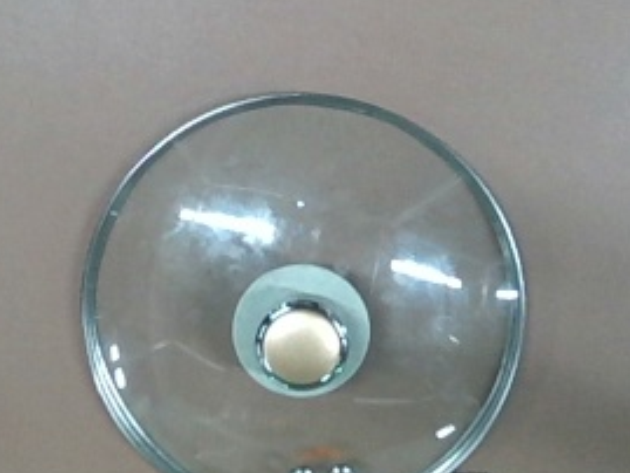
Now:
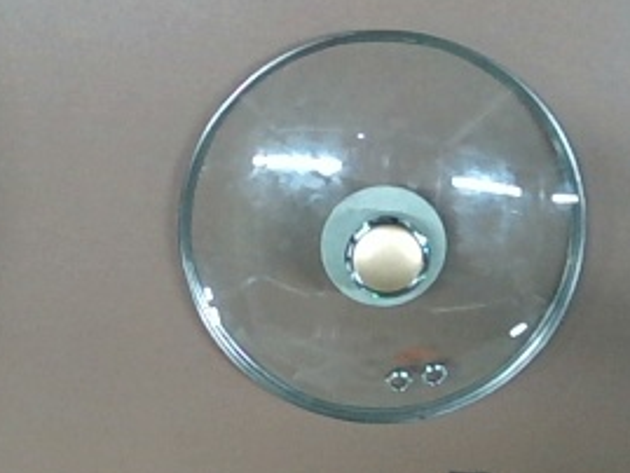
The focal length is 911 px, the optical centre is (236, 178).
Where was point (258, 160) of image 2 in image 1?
[179, 218]
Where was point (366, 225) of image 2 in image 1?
[284, 307]
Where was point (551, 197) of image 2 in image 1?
[494, 295]
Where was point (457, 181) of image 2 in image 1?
[396, 265]
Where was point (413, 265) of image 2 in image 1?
[329, 358]
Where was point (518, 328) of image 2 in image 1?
[445, 430]
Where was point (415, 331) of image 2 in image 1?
[327, 426]
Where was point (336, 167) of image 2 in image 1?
[261, 236]
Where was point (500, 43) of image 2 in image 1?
[455, 125]
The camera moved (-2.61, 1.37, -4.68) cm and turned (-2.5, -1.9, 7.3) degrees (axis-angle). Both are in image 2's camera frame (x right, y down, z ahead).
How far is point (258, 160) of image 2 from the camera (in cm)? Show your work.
In image 1: (179, 218)
Lens distortion: small
Without the rotation = (179, 218) rotated by (2.5, 1.9, -7.3) degrees = (212, 183)
Parallax in x = 212 - 258 = -46 px
Pixels from centre = 212 - 236 = -24 px
Depth = (focal length × move right - pixels from centre × move ahead) / parallax = (911 × (-2.61) - (-24) × (-4.68)) / (-46) = (-2377.71 - 112.32) / (-46) = -2490.03 / (-46) = 54.1 cm
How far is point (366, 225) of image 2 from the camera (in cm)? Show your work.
In image 1: (284, 307)
Lens distortion: small
Without the rotation = (284, 307) rotated by (2.5, 1.9, -7.3) degrees = (327, 258)
Parallax in x = 327 - 366 = -39 px
Pixels from centre = 327 - 236 = 91 px
Depth = (focal length × move right - pixels from centre × move ahead) / parallax = (911 × (-2.61) - 91 × (-4.68)) / (-39) = (-2377.71 - (-425.88)) / (-39) = -1951.83 / (-39) = 50.0 cm
